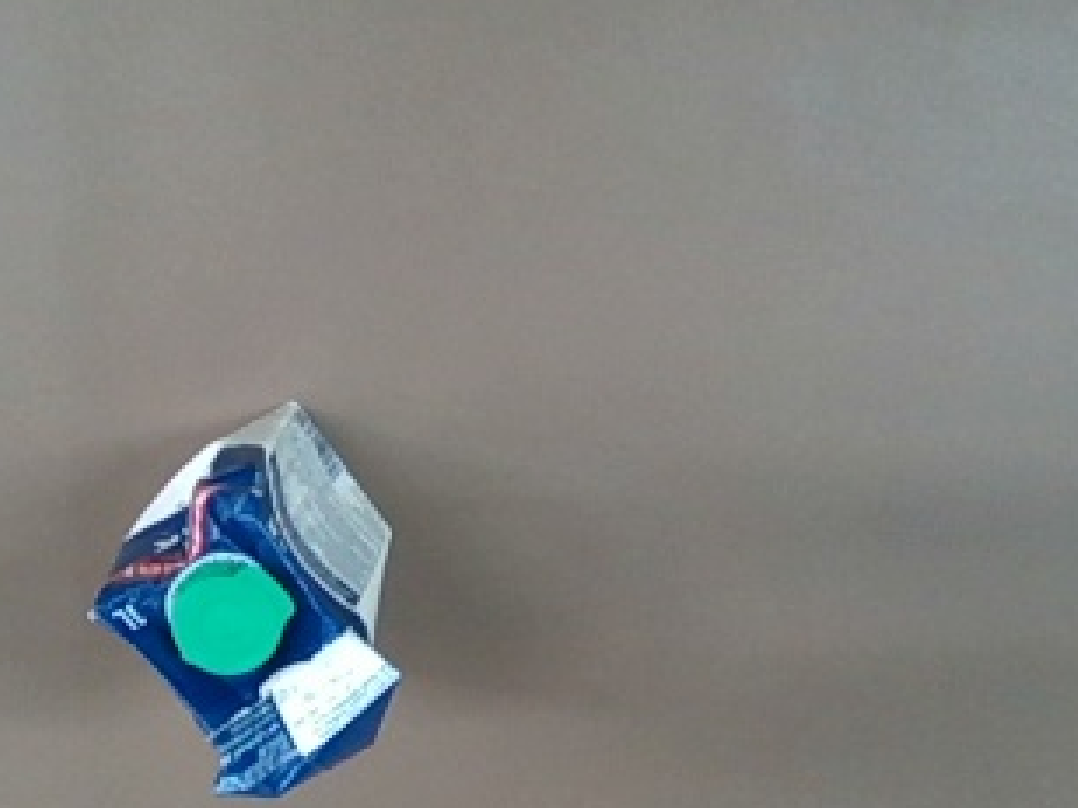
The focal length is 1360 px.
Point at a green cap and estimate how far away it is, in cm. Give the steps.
Position in the image: (229, 613)
Edges: (183, 571), (267, 655)
Span in pixels = √((267 − 183)² + (655 − 571)²) = 119 px
Physical span ≈ 3.3 cm
Distance = focal length × physical span / span in pixels = 1360 × 3.3 / 119 = 37.7 cm
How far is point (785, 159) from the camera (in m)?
0.544
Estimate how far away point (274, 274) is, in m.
0.549
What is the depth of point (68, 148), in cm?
53.7
